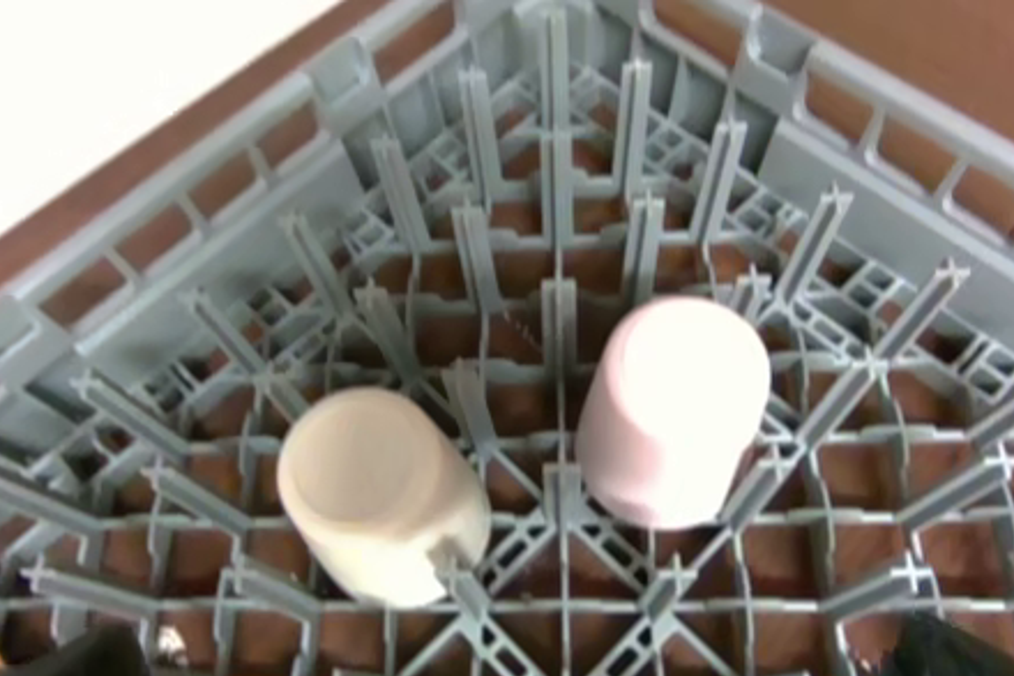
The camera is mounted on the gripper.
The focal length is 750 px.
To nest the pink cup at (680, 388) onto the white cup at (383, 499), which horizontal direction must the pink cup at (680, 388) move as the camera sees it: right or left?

left

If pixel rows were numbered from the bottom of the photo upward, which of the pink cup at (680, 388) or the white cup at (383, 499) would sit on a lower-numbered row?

the white cup

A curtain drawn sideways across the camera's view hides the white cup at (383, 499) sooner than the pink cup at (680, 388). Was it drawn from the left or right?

left

